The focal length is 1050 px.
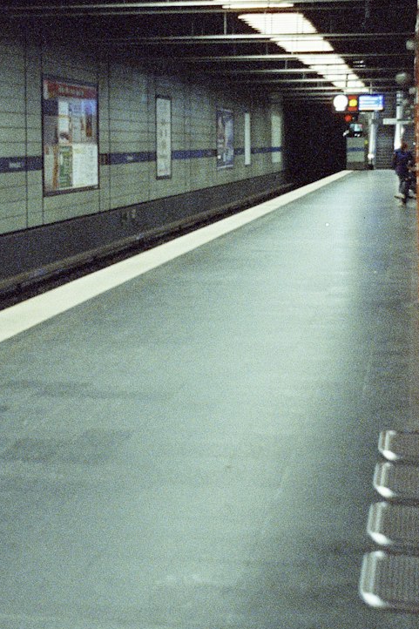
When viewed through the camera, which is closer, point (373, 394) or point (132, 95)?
point (373, 394)

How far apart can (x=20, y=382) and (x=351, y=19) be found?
567 inches

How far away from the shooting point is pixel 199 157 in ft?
97.8

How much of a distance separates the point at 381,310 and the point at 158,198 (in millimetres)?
16035

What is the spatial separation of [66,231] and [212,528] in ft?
47.3

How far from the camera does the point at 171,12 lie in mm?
16535

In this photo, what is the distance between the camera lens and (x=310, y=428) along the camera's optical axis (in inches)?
213

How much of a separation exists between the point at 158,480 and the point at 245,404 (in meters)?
1.43

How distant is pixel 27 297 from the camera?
15514 mm

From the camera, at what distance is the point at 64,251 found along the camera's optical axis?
1798cm

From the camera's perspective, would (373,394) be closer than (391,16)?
Yes

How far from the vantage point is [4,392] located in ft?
20.1

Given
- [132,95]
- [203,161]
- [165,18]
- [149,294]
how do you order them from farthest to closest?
1. [203,161]
2. [132,95]
3. [165,18]
4. [149,294]

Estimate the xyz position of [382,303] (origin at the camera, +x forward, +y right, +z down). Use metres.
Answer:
(9.56, 1.54, -0.11)

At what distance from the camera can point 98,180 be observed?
1993 centimetres

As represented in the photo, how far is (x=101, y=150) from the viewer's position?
20.2 meters

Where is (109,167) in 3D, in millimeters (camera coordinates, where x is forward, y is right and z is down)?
(20627, -1976, -2895)

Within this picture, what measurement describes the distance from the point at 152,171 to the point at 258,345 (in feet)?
56.0

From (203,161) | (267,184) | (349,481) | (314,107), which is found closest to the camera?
(349,481)

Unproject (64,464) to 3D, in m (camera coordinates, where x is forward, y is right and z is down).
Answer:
(4.73, -0.64, 0.66)

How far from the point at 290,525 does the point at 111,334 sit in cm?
410

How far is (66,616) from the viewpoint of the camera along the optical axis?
3242mm

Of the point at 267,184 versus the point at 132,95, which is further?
the point at 267,184
